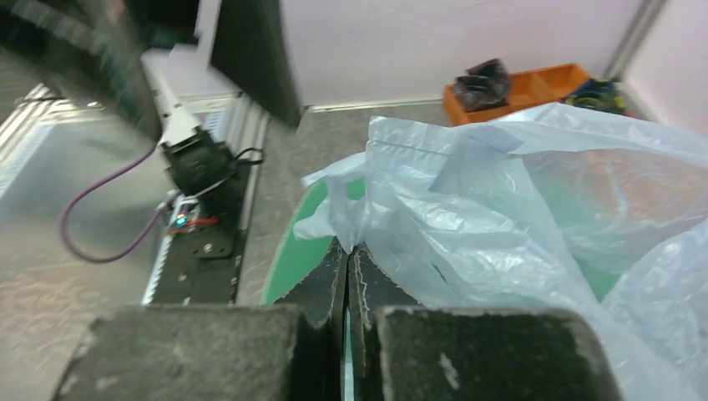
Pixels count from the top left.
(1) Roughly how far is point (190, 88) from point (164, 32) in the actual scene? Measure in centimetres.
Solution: roughly 65.1 cm
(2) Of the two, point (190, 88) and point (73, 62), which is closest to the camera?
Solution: Point (73, 62) is closer.
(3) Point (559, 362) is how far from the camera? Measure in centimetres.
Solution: Somewhere near 3.0 cm.
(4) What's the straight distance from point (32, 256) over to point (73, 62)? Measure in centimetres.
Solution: ~59.9 cm
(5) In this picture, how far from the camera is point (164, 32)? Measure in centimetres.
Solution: Approximately 19.1 cm.
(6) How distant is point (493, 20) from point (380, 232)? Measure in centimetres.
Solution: My estimate is 68.6 cm.
